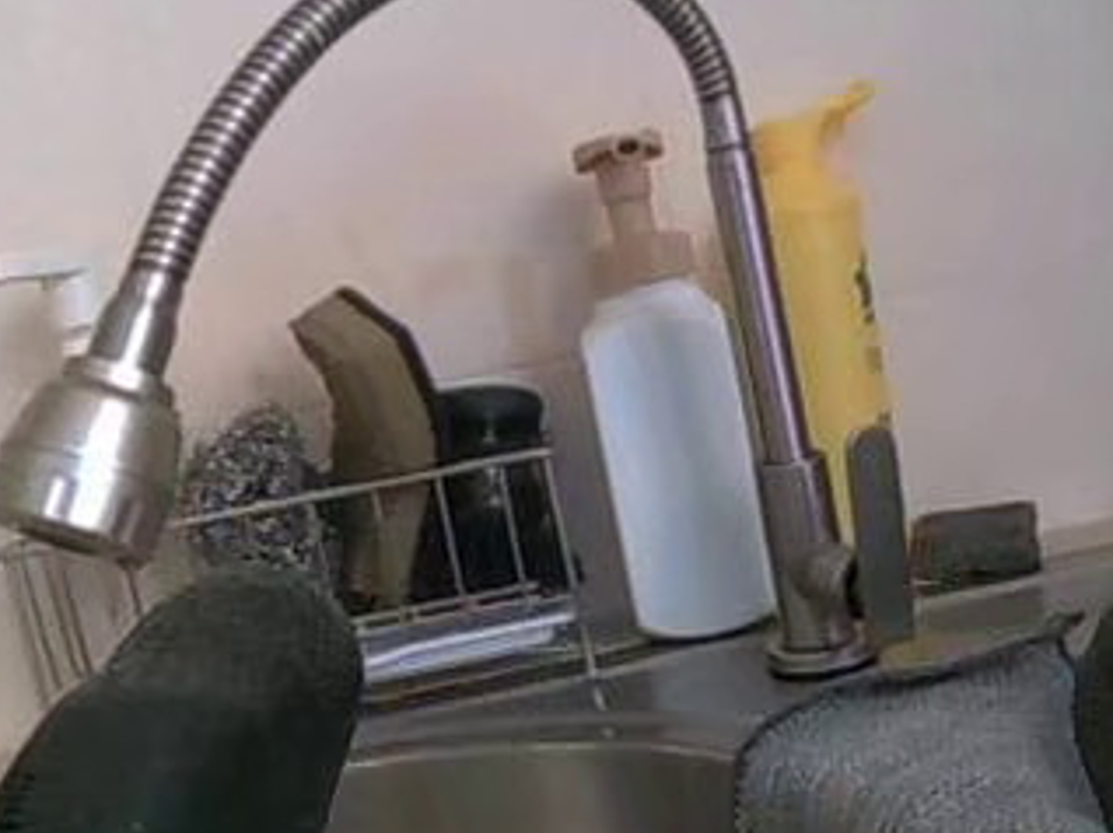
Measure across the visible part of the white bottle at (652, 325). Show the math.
Actual size ≈ 19.4 cm
Edge pixels: (618, 139), (711, 634)
Size in pixels = √((711 − 618)² + (634 − 139)²) = 504 px
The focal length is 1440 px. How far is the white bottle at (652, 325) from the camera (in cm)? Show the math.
Depth = focal length × actual size ÷ size in pixels = 1440 × 19.4 ÷ 504 = 55.4 cm
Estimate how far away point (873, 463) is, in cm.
45.3
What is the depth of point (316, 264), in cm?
59.1
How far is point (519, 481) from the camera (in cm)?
55.0
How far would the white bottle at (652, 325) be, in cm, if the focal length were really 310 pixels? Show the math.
Depth = focal length × actual size ÷ size in pixels = 310 × 19.4 ÷ 504 = 11.9 cm
